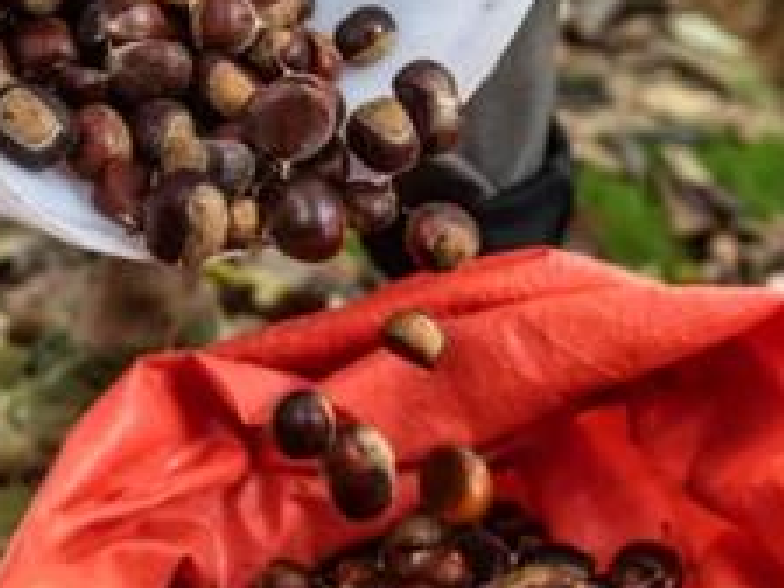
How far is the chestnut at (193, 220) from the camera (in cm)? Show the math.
Endpoints: (187, 173), (187, 269)
Real size ~ 2.9 cm
Apparent size = 269 - 173 = 96 px
Focal length ~ 1590 px
Distance from the camera = focal length * real size / apparent size = 1590 * 2.9 / 96 = 48.0 cm
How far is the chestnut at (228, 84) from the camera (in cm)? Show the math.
Endpoints: (227, 57), (227, 121)
Real size ~ 2.1 cm
Apparent size = 121 - 57 = 64 px
Distance from the camera = focal length * real size / apparent size = 1590 * 2.1 / 64 = 52.2 cm
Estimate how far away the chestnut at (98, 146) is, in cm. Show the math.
Endpoints: (99, 102), (99, 179)
Real size ~ 2.4 cm
Apparent size = 179 - 102 = 77 px
Distance from the camera = focal length * real size / apparent size = 1590 * 2.4 / 77 = 49.6 cm
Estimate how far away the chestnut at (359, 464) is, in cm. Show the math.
Endpoints: (359, 420), (359, 522)
Real size ~ 3.4 cm
Apparent size = 522 - 420 = 102 px
Distance from the camera = focal length * real size / apparent size = 1590 * 3.4 / 102 = 53.0 cm
